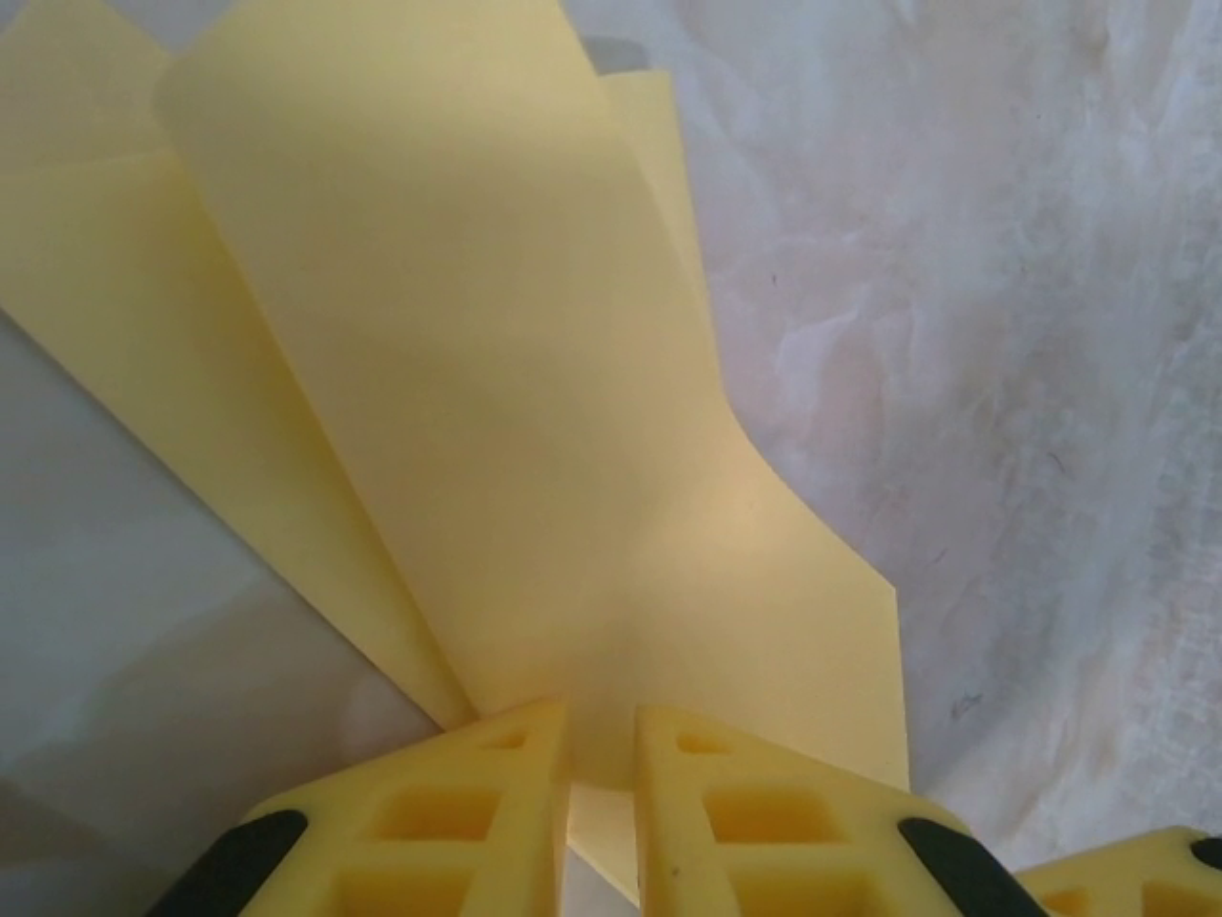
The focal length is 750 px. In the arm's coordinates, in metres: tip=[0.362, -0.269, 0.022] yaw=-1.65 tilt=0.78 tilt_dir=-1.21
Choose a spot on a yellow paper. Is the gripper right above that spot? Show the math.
Yellow paper: pixel (497, 383)
Spot straight below the gripper: (592, 731)
Gap right in the picture ~ -0.014 m
Gap up in the picture ~ 0.044 m
Picture right, in the arm's axes = (cos(yaw), sin(yaw)) = (cos(-1.65), sin(-1.65)) = (-0.079, -0.997)
Picture up, in the arm's axes = (-sin(yaw), cos(yaw)) = (0.997, -0.079)
Move = gap right * picture right + gap up * picture up = -0.014 * (-0.079, -0.997) + 0.044 * (0.997, -0.079) = (0.045, 0.010) m
Goal = tip + move = (0.362, -0.269) + (0.045, 0.010) = (0.407, -0.259) m
Length of the move = sqrt(0.045**2 + 0.010**2) = 0.046 m
Lined up (within 0.02 m)? 0.046 >= 0.02, so no
